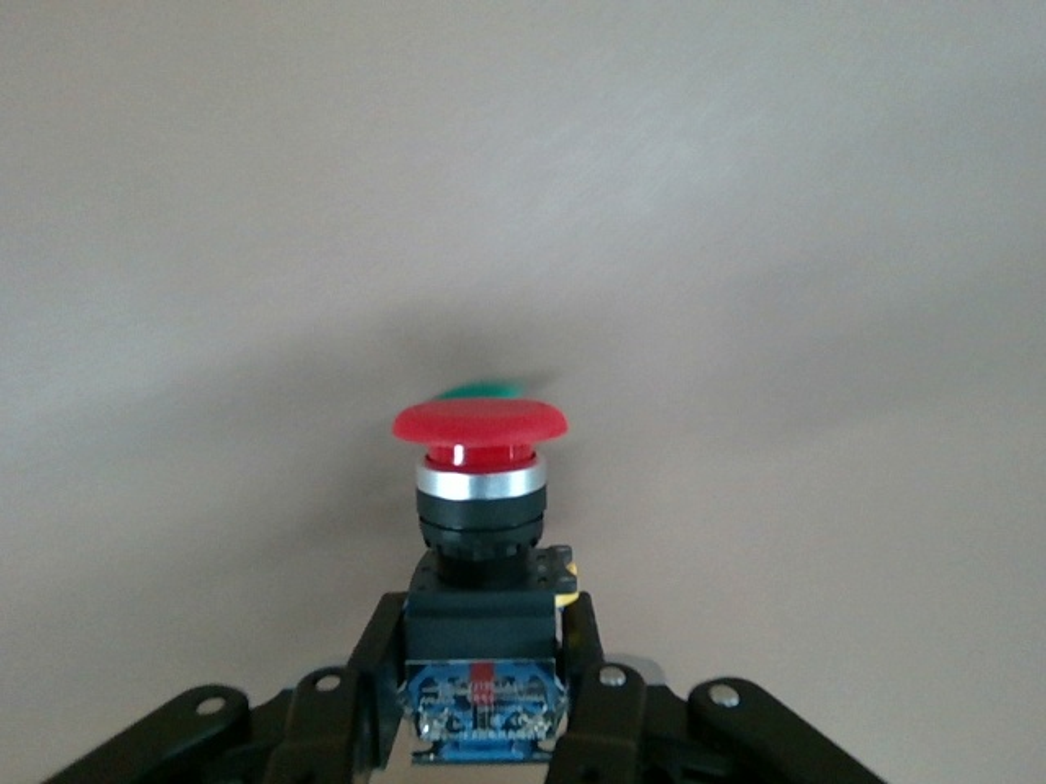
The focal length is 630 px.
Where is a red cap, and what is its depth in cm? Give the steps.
Position in the image: (478, 422)
Edges: (396, 435), (559, 435)
Size in the image = 559 − 396 = 163 px
True size ≈ 3.8 cm
Distance from the camera = focal length × true size / size in the image = 630 × 3.8 / 163 = 14.7 cm
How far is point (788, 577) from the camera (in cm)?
32.4
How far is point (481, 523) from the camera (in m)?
0.136
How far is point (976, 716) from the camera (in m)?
0.345
